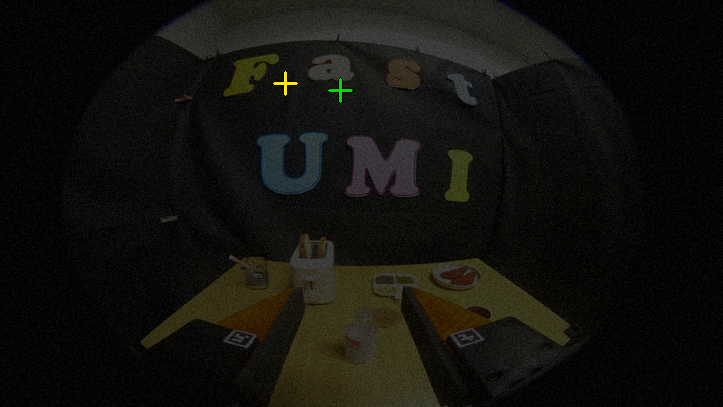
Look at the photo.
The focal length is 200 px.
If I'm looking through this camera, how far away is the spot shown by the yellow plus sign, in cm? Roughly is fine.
about 75 centimeters
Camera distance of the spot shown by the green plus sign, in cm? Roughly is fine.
about 80 centimeters
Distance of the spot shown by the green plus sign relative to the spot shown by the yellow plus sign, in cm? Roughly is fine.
about 27 centimeters
